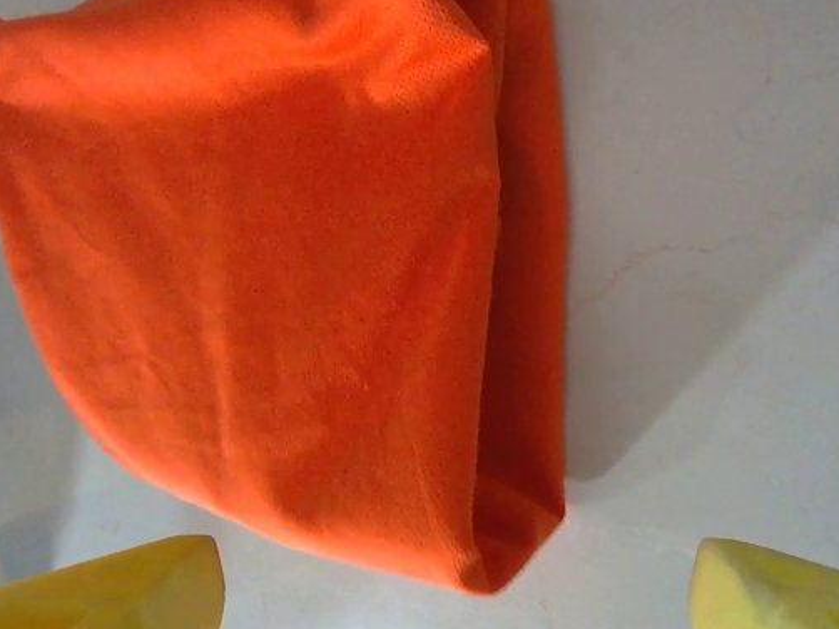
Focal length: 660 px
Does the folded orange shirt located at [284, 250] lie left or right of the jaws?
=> Left
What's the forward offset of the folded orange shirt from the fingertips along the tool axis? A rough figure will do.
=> 0.11 m
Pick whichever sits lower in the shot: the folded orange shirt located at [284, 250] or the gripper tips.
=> The gripper tips
